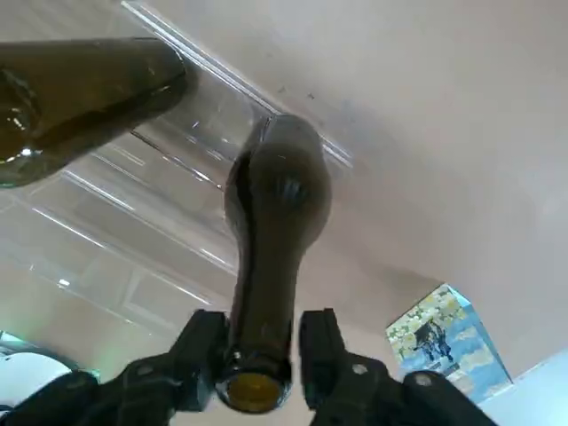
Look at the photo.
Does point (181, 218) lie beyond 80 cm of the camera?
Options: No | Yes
No
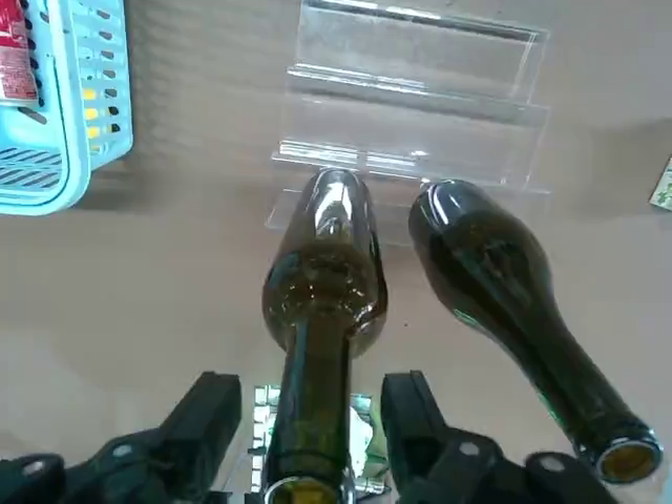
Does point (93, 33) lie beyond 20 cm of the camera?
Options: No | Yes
Yes
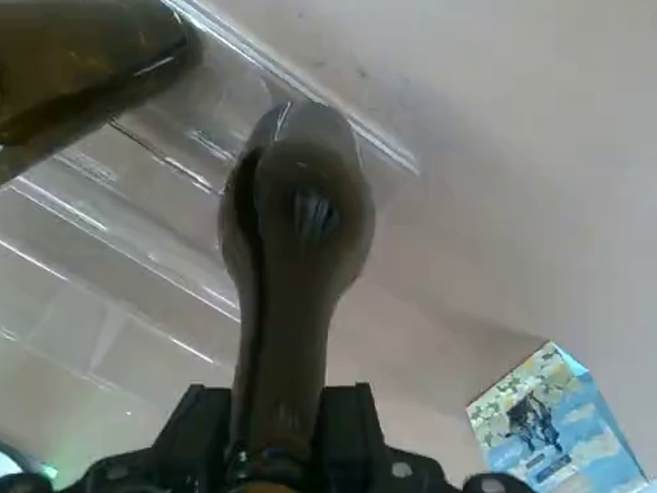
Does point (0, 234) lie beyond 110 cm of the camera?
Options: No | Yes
No
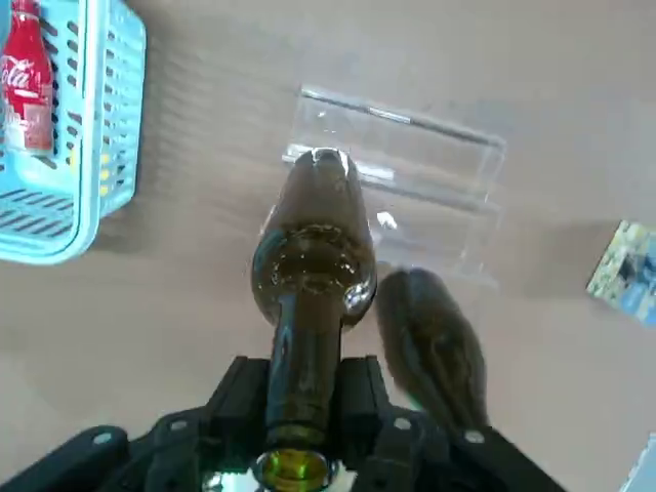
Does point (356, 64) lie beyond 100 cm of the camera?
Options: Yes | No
No
